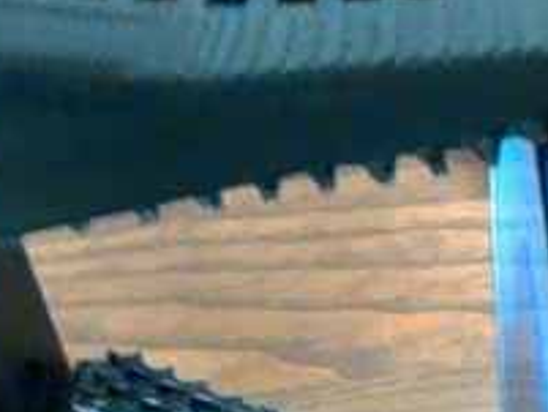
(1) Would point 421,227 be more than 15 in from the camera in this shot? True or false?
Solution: false
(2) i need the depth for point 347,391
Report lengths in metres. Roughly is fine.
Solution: 0.29 m.
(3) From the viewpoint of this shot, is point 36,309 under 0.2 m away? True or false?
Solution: true
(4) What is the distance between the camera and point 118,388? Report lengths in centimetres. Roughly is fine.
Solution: 15 cm, roughly.
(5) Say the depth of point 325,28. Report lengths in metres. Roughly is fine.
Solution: Around 0.05 m.
